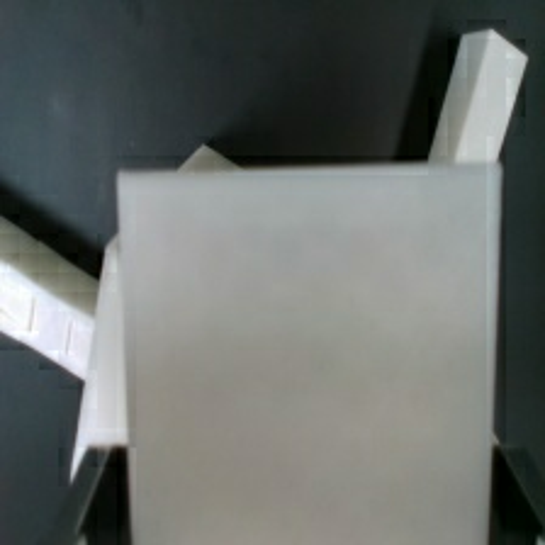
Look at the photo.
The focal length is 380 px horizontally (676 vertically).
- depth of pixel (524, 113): 21.9 cm
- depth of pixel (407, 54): 21.4 cm
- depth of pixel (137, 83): 21.5 cm
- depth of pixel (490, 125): 19.0 cm
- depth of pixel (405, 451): 10.6 cm
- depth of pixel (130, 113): 21.8 cm
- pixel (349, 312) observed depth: 10.2 cm
